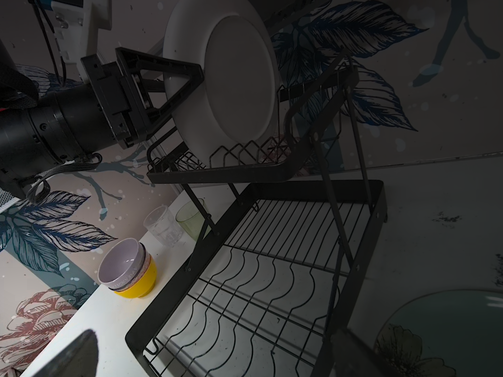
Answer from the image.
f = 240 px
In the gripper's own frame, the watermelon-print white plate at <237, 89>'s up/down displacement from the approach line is 8 cm up.
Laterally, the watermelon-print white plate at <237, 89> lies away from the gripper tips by 3 cm right.
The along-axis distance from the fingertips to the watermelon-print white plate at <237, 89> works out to 26 cm.
